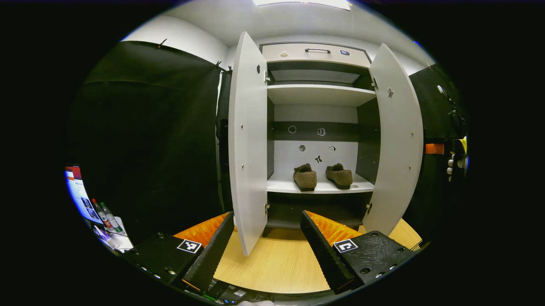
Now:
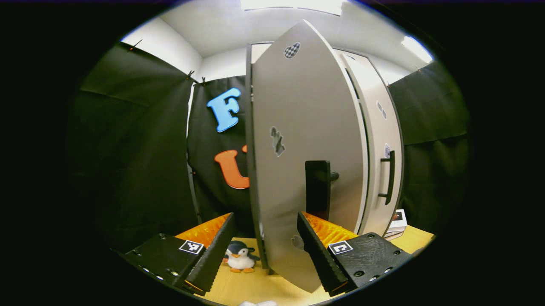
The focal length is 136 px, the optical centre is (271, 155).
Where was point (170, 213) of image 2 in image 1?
[196, 176]
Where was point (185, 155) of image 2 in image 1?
[214, 129]
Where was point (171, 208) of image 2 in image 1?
[197, 171]
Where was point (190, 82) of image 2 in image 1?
[218, 70]
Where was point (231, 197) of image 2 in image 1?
hidden
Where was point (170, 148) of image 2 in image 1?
[202, 124]
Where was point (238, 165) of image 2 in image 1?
hidden
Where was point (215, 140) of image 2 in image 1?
hidden
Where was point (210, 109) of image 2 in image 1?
hidden
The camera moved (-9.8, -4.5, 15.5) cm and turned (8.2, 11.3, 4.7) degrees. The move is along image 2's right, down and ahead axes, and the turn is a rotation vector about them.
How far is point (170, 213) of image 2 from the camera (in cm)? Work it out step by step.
Match in image 1: (196, 176)
Lens distortion: too large to triangulate
Depth by eye ≈ 55.1 cm
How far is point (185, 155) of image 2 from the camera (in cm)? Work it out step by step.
Match in image 1: (214, 129)
Lens distortion: too large to triangulate
Depth by eye ≈ 76.3 cm
